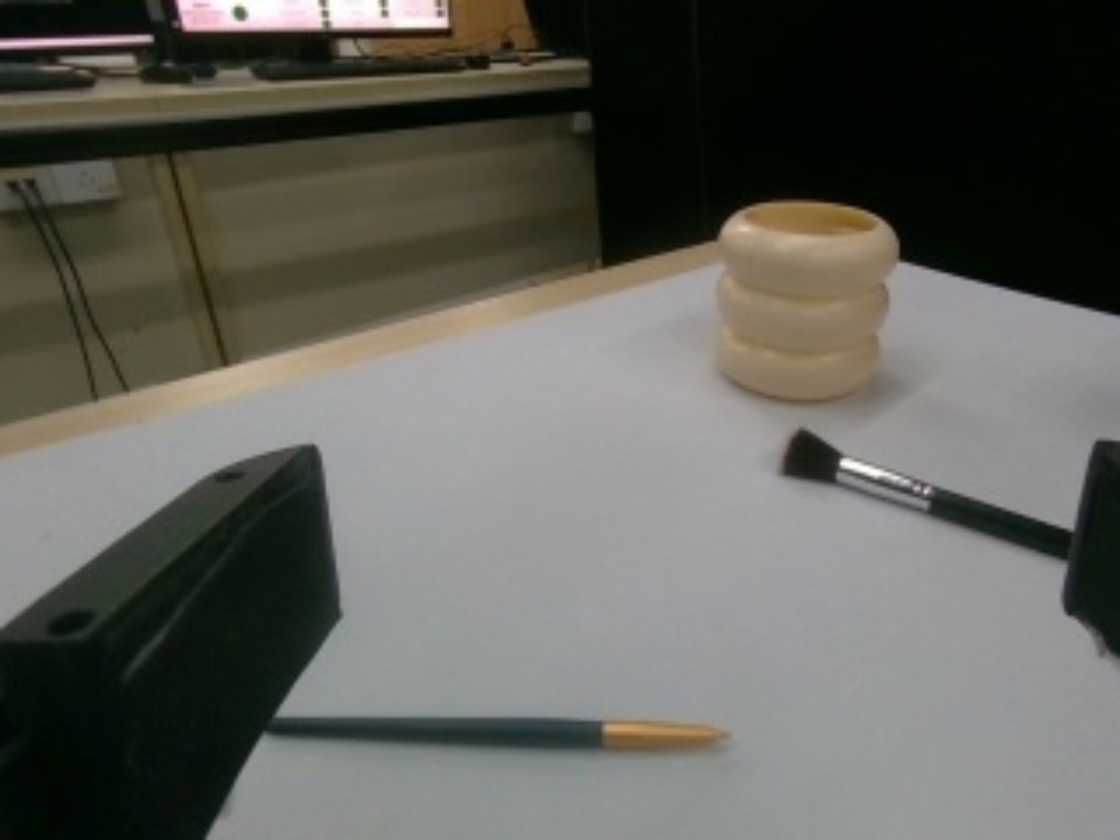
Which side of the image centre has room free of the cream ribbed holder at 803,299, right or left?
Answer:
left
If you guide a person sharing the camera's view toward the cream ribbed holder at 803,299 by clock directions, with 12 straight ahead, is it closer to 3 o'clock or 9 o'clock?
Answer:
3 o'clock
